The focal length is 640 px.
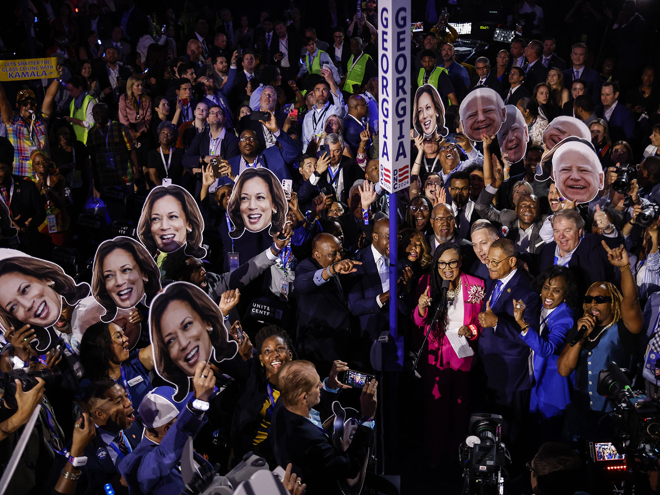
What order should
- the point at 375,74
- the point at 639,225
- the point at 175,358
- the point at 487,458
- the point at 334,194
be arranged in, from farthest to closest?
the point at 375,74, the point at 334,194, the point at 639,225, the point at 175,358, the point at 487,458

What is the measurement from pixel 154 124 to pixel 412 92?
3.55 m

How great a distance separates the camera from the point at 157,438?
392 cm

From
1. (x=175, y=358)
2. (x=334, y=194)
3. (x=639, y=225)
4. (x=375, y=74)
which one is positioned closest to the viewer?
(x=175, y=358)

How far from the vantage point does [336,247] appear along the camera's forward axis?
5.02m

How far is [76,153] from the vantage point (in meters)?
7.69

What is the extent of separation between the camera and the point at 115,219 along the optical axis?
23.0 feet

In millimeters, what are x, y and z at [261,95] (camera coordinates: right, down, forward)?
(-781, -1734, 7360)

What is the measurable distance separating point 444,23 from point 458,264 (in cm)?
710

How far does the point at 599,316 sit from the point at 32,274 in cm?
399

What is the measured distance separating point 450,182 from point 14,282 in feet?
12.5

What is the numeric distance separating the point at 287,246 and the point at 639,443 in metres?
3.07

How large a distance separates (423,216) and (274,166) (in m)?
1.96

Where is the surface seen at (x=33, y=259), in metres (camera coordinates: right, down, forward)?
(-2.12, 0.09, 4.59)

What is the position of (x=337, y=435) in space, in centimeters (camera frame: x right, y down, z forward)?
(4, 114, 389)

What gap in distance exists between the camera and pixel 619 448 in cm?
368

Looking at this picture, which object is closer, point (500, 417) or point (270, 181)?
point (500, 417)

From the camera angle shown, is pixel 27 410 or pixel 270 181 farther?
pixel 270 181

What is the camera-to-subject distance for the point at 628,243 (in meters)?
5.50

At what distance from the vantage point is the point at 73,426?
4315mm

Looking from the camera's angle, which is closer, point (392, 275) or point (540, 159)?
point (392, 275)

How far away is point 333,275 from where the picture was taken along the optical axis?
16.0 feet

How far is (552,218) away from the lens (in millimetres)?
5314
